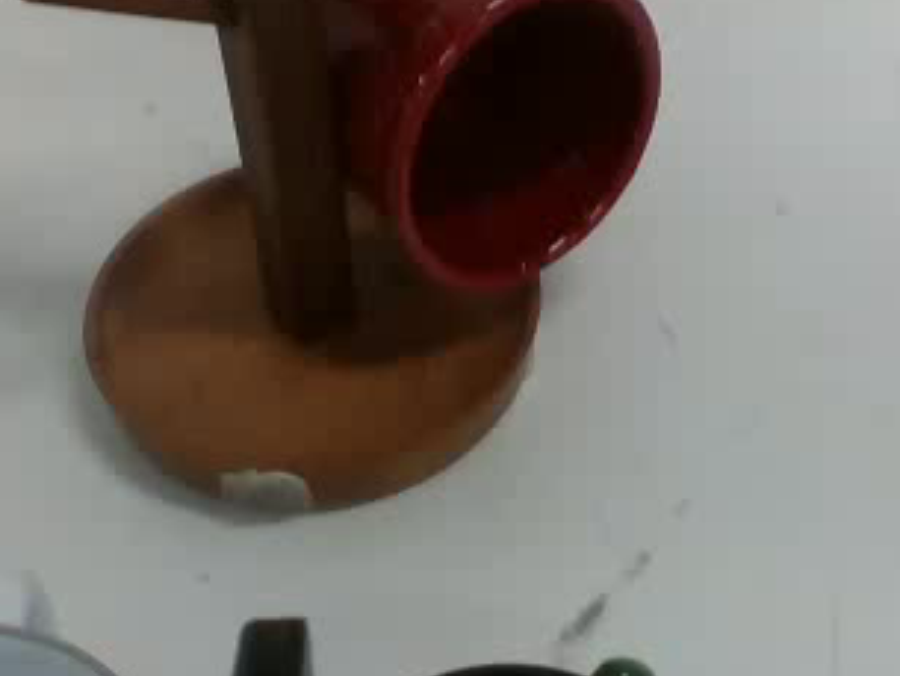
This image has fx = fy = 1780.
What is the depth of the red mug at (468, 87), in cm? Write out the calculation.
Actual size ≈ 9.2 cm
Opposite edges: (337, 104), (659, 64)
Size in pixels = √((659 - 337)² + (104 - 64)²) = 324 px
Depth = focal length × actual size / size in pixels = 1780 × 9.2 / 324 = 50.5 cm
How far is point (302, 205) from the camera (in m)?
0.514
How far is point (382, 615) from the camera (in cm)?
51.6
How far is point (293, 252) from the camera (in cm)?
52.8
